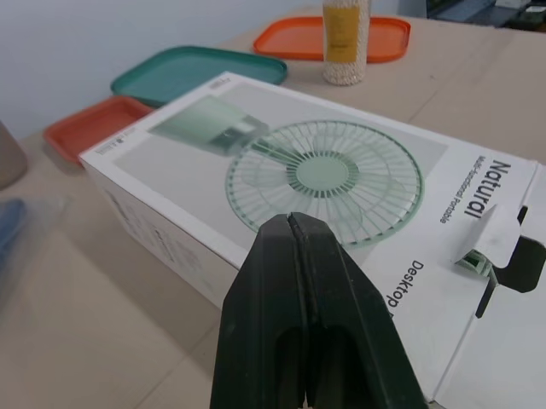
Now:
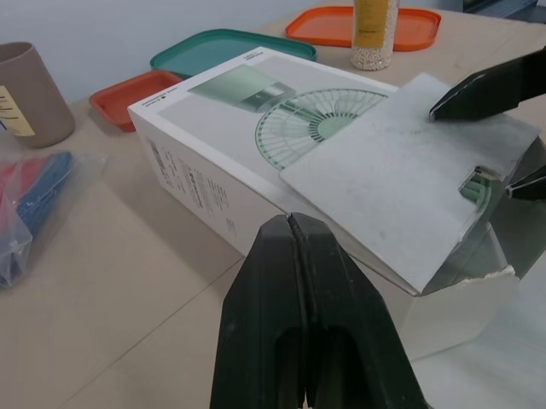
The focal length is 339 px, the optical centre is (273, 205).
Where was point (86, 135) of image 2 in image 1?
[42, 175]
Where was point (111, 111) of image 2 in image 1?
[68, 145]
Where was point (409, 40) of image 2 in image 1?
[381, 51]
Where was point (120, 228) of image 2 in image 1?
[83, 287]
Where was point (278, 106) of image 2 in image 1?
[250, 147]
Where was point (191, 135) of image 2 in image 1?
[152, 190]
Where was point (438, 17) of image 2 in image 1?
[408, 25]
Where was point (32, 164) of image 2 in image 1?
out of view
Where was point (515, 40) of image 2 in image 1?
[486, 47]
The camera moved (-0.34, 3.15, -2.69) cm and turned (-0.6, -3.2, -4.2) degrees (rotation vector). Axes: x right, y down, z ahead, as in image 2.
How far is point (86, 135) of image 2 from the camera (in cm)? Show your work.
Match in image 1: (42, 175)
Lens distortion: small
Corrected for the turn = (42, 175) rotated by (0.6, 3.2, 4.2) degrees = (71, 157)
Parallax in y = 157 - 135 = 22 px
Pixels from centre = 157 - 205 = -48 px
Depth = (focal length · move down - pixels from centre · move ahead) / parallax = (339 · 3.15 - (-48) · (-2.69)) / 22 = (1067.85 - 129.12) / 22 = 938.73 / 22 = 42.7 cm
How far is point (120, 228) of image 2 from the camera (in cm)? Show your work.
Match in image 1: (83, 287)
Lens distortion: small
Corrected for the turn = (83, 287) rotated by (0.6, 3.2, 4.2) degrees = (102, 268)
Parallax in y = 268 - 228 = 40 px
Pixels from centre = 268 - 205 = 63 px
Depth = (focal length · move down - pixels from centre · move ahead) / parallax = (339 · 3.15 - 63 · (-2.69)) / 40 = (1067.85 - (-169.47)) / 40 = 1237.32 / 40 = 30.9 cm
